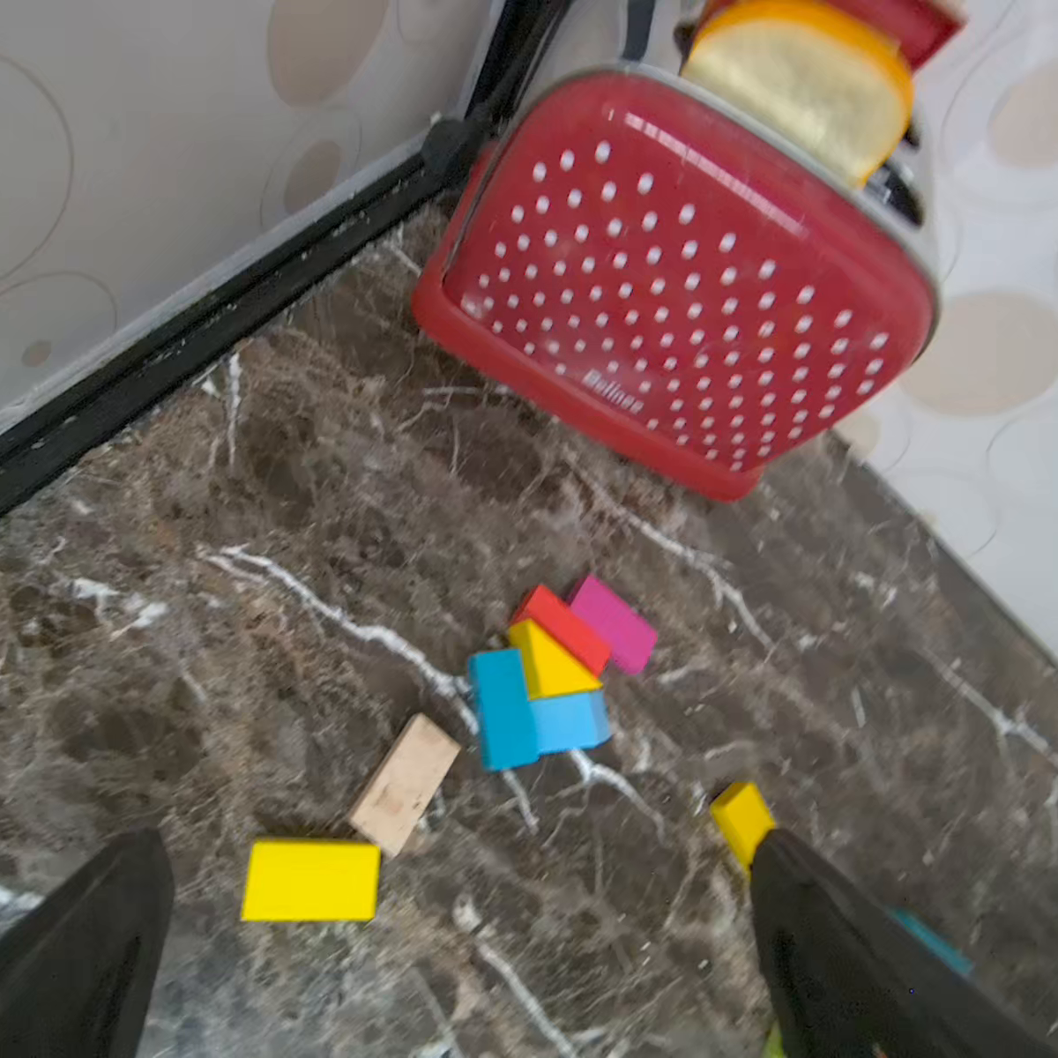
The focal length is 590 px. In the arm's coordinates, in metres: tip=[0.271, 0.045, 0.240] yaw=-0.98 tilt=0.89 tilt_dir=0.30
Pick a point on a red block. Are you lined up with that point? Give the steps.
Red block: at (540, 607)
Where the gripper would land if lowered straight down: (298, 803)
Gap right in the image ≈ 0.132 m
Gap up in the image ≈ 0.102 m
Image right, in the arm's axes = (cos(yaw), sin(yaw)) = (cos(-0.98), sin(-0.98)) = (0.557, -0.830)
Image up, in the arm's axes = (-sin(yaw), cos(yaw)) = (0.830, 0.557)
Move = gap right × image right + gap up × image up = 0.132 × (0.557, -0.830) + 0.102 × (0.830, 0.557) = (0.158, -0.053) m
Target = tip + move = (0.271, 0.045) + (0.158, -0.053) = (0.429, -0.008) m
Length of the move = √(0.158² + (-0.053)²) = 0.167 m
Lined up (within 0.02 m)? 0.167 ≥ 0.02, so no
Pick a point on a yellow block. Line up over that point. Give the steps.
Yellow block: at (310, 879)
Where the gripper would land if lowered straight down: (298, 803)
Gap right in the image ≈ 0.007 m
Gap up in the image ≈ -0.031 m
Image right, in the arm's axes = (cos(yaw), sin(yaw)) = (cos(-0.98), sin(-0.98)) = (0.557, -0.830)
Image up, in the arm's axes = (-sin(yaw), cos(yaw)) = (0.830, 0.557)
Move = gap right × image right + gap up × image up = 0.007 × (0.557, -0.830) + (-0.031) × (0.830, 0.557) = (-0.022, -0.023) m
Target = tip + move = (0.271, 0.045) + (-0.022, -0.023) = (0.249, 0.022) m
Length of the move = √((-0.022)² + (-0.023)²) = 0.032 m
Lined up before the move (within 0.02 m)? 0.032 ≥ 0.02, so no
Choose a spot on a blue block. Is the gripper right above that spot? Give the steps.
Blue block: at (498, 670)
Where the gripper would land if lowered straight down: (298, 803)
Gap right in the image ≈ 0.105 m
Gap up in the image ≈ 0.065 m
Image right, in the arm's axes = (cos(yaw), sin(yaw)) = (cos(-0.98), sin(-0.98)) = (0.557, -0.830)
Image up, in the arm's axes = (-sin(yaw), cos(yaw)) = (0.830, 0.557)
Move = gap right × image right + gap up × image up = 0.105 × (0.557, -0.830) + 0.065 × (0.830, 0.557) = (0.112, -0.051) m
Target = tip + move = (0.271, 0.045) + (0.112, -0.051) = (0.383, -0.006) m
Length of the move = √(0.112² + (-0.051)²) = 0.123 m
Lined up (within 0.02 m)? 0.123 ≥ 0.02, so no
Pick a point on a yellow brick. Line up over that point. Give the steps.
Yellow brick: at (745, 821)
Where the gripper would land if lowered straight down: (298, 803)
Gap right in the image ≈ 0.269 m
Gap up in the image ≈ -0.013 m
Image right, in the arm's axes = (cos(yaw), sin(yaw)) = (cos(-0.98), sin(-0.98)) = (0.557, -0.830)
Image up, in the arm's axes = (-sin(yaw), cos(yaw)) = (0.830, 0.557)
Move = gap right × image right + gap up × image up = 0.269 × (0.557, -0.830) + (-0.013) × (0.830, 0.557) = (0.139, -0.231) m
Target = tip + move = (0.271, 0.045) + (0.139, -0.231) = (0.410, -0.186) m
Length of the move = √(0.139² + (-0.231)²) = 0.270 m
Lined up before the move (within 0.02 m)? 0.270 ≥ 0.02, so no
